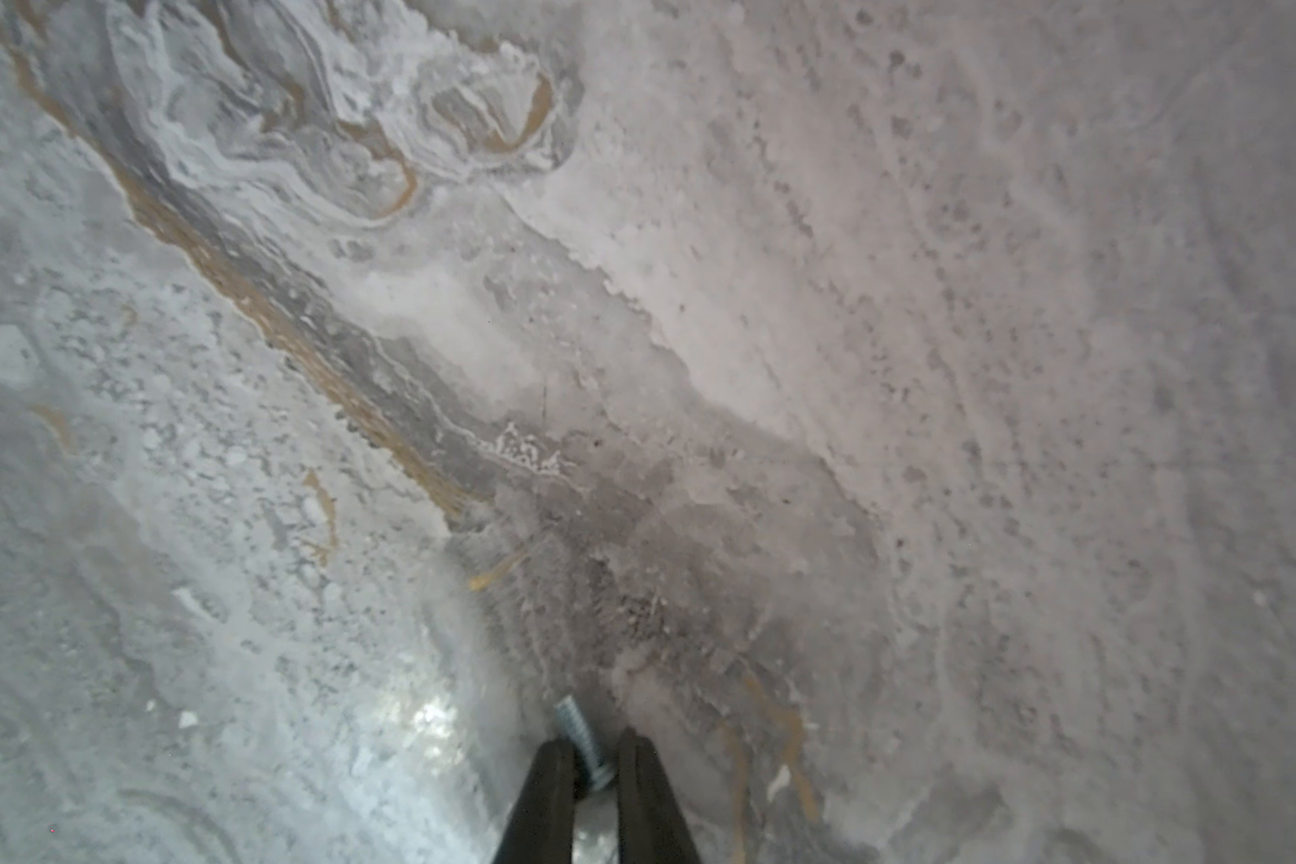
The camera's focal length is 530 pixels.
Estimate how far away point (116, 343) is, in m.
0.096
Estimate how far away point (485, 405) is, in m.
0.095
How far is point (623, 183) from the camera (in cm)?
9.1
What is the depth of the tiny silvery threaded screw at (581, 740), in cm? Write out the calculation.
Real size ≈ 1.8 cm
Edges: (561, 698), (605, 788)
Size in the image = √((605 − 561)² + (788 − 698)²) = 100 px
Depth = focal length × real size ÷ size in the image = 530 × 1.8 ÷ 100 = 9.5 cm
